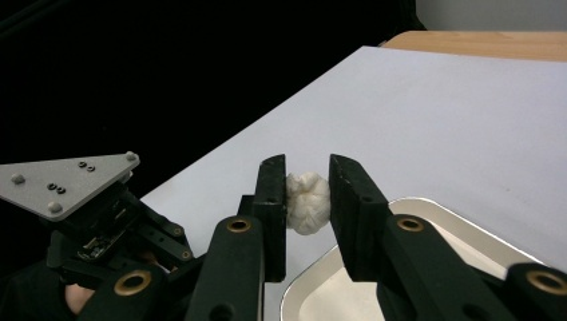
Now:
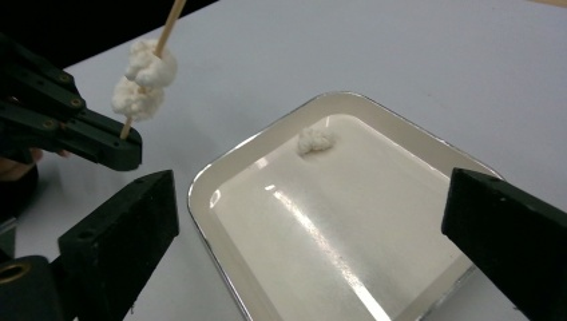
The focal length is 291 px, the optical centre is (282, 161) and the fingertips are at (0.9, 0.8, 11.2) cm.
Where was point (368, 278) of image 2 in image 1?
out of view
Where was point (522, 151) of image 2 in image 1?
out of view
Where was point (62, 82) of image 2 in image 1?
[176, 235]
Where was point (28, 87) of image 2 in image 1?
[153, 245]
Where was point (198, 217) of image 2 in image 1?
out of view
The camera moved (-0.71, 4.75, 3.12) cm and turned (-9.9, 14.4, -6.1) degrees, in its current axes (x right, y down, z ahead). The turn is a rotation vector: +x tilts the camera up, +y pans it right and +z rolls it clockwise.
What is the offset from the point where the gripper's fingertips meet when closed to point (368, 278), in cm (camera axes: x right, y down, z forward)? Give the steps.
Same point in image 1: out of view, so can't triangulate
Depth by eye ≈ 15.0 cm
Right of the camera = (x - centre x) · depth / focal length = (368 - 282) · 15.0 / 291 = 4.4 cm
Down from the camera = (y - centre y) · depth / focal length = (278 - 161) · 15.0 / 291 = 6.0 cm
Offset = (right, down, depth) - fingertips = (4.4, 6.0, 15.0) - (0.9, 0.8, 11.2) = (3.5, 5.2, 3.8) cm
Between the fingers? no
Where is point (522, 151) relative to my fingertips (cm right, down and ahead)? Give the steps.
Same point in image 1: out of view, so can't triangulate
Depth by eye ≈ 18.2 cm
Right of the camera ≈ 15.2 cm
Down from the camera ≈ -0.6 cm
Offset = (right, down, depth) - fingertips = (15.2, -0.6, 18.2) - (0.9, 0.8, 11.2) = (14.3, -1.4, 7.0) cm
Between the fingers? no
